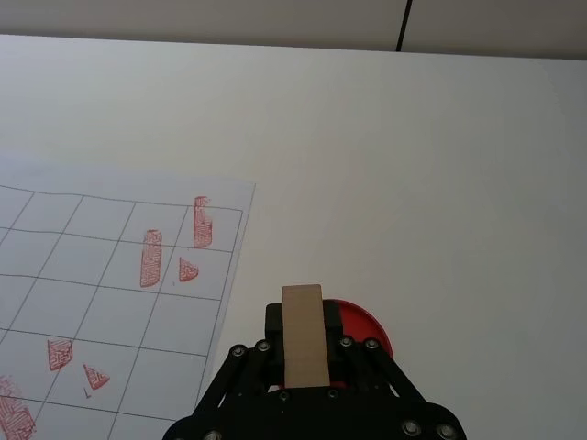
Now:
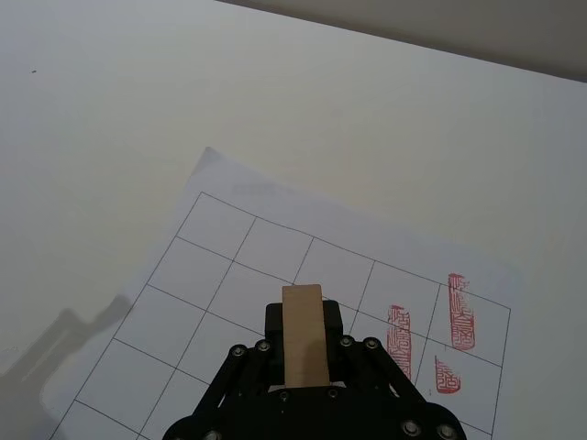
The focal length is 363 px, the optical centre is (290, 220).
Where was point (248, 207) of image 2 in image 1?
[26, 186]
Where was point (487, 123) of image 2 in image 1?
[227, 87]
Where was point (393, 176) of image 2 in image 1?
[152, 139]
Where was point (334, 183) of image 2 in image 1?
[102, 154]
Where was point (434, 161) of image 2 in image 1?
[184, 122]
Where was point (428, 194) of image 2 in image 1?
[179, 146]
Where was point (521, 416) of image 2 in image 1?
[247, 282]
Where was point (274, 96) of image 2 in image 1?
[52, 100]
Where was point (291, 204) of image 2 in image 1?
[64, 176]
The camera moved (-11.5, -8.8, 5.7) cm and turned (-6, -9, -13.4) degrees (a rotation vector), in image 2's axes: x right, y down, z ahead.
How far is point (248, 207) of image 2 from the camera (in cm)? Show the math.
Match in image 1: (26, 186)
Lens distortion: small
Without the rotation = (26, 186) rotated by (6, 9, 13.4) degrees = (117, 102)
Parallax in x = 117 - 248 = -131 px
Pixels from centre = 117 - 290 = -173 px
Depth = (focal length * move right - pixels from centre * move ahead) / parallax = (363 * (-11.5) - (-173) * 5.7) / (-131) = (-4174.5 - (-986.1)) / (-131) = -3188.4 / (-131) = 24.3 cm
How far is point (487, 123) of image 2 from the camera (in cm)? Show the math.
Match in image 1: (227, 87)
Lens distortion: small
Without the rotation = (227, 87) rotated by (6, 9, 13.4) degrees = (321, 39)
Parallax in x = 321 - 487 = -166 px
Pixels from centre = 321 - 290 = 31 px
Depth = (focal length * move right - pixels from centre * move ahead) / parallax = (363 * (-11.5) - 31 * 5.7) / (-166) = (-4174.5 - 176.7) / (-166) = -4351.2 / (-166) = 26.2 cm
